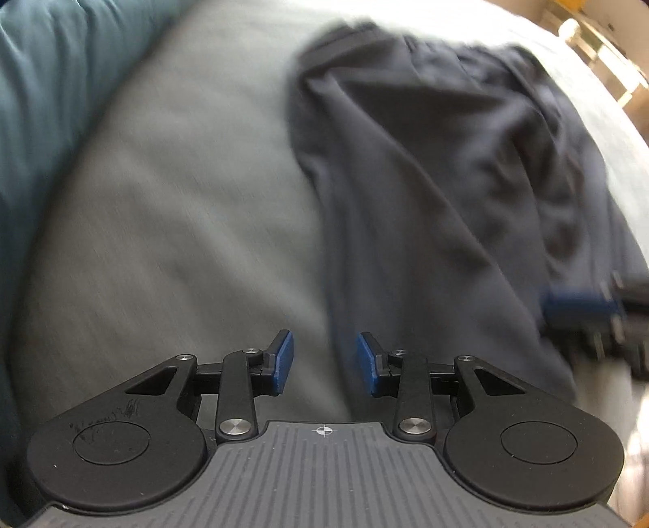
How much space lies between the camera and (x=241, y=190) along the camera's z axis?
0.19m

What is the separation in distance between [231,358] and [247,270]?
81 millimetres

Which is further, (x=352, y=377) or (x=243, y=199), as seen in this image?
(x=243, y=199)

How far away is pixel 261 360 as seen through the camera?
97 millimetres

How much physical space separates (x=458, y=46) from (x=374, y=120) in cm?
30.2

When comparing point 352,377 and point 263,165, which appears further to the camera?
point 263,165

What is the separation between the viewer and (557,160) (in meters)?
0.22

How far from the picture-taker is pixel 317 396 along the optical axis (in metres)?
0.15

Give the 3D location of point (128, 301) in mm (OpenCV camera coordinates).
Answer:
(-117, 23, 148)

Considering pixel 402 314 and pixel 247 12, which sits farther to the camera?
pixel 247 12

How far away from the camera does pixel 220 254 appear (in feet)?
0.55

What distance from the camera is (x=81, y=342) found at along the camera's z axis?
13.2 centimetres

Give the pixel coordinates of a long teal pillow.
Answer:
(49,102)

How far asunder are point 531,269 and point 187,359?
222 millimetres

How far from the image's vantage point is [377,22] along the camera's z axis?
33.0cm

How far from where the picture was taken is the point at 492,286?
17.1 centimetres

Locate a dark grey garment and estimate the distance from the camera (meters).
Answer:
(446, 183), 0.205 meters

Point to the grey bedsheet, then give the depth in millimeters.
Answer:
(183, 244), 166 millimeters

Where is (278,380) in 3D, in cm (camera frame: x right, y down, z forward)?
(-1.6, 3.8, 9.0)

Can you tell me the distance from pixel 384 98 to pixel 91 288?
255mm
